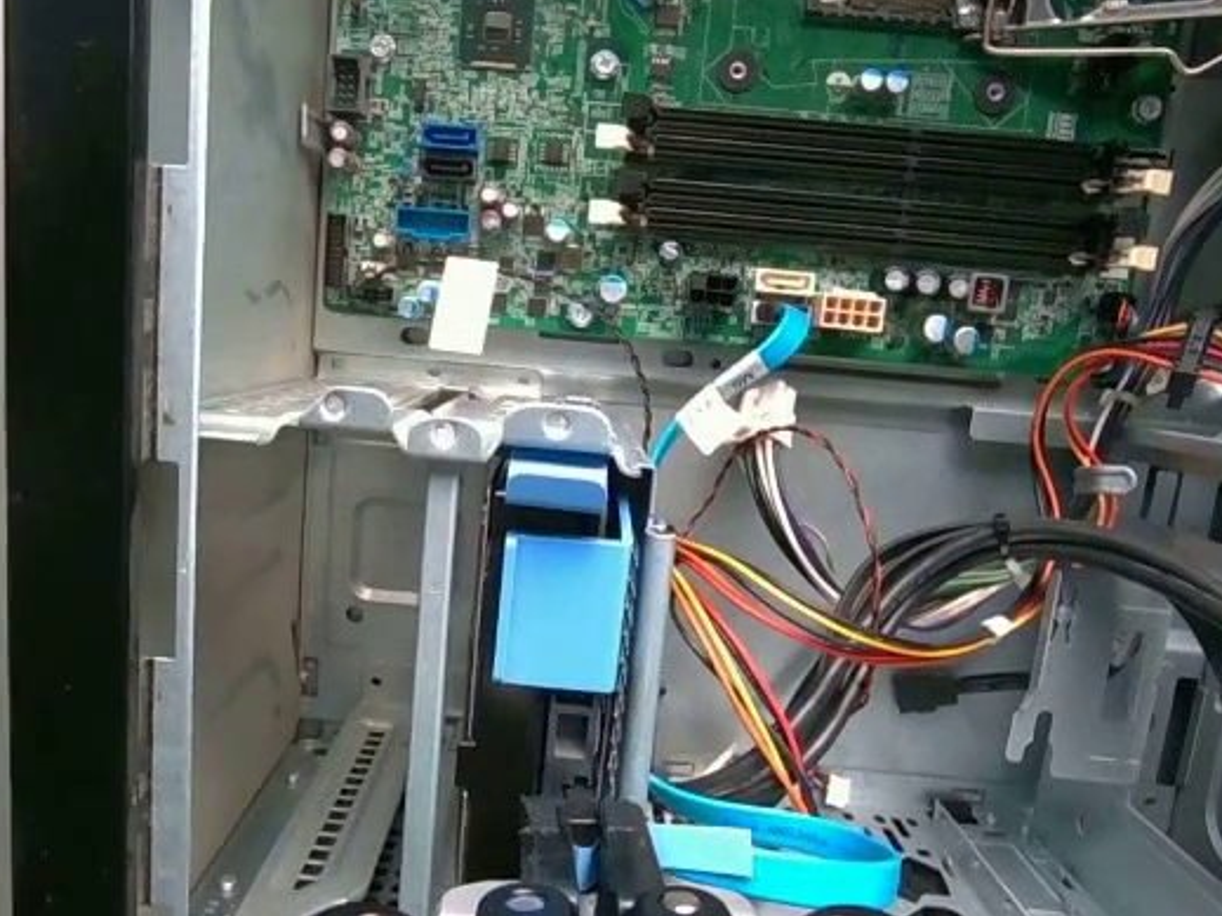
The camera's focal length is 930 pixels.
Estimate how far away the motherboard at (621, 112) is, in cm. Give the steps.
True size ~ 23.8 cm
Endpoints: (328, 90), (1161, 153)
Size in the image = sqrt((1161 - 328)**2 + (153 - 90)**2) = 835 px
Distance = focal length * true size / size in the image = 930 * 23.8 / 835 = 26.5 cm
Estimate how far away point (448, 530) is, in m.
0.157
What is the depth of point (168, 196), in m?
0.136
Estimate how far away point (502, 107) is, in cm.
27.5
